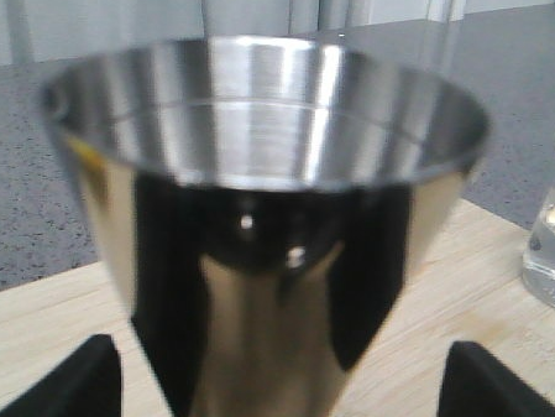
| the spot at x=171, y=371 depth (from camera) | 2.5in |
| camera distance the spot at x=530, y=327 minus the spot at x=179, y=103 | 5.7in |
| d(the jigger at x=261, y=256, the spot at x=68, y=240) | 9.7in |
| farther item, the jigger at x=261, y=256 vs the spot at x=68, y=240 | The spot at x=68, y=240 |
| the spot at x=252, y=379 camera depth | 2.4in |
| the spot at x=391, y=147 depth from viewpoint | 2.9in |
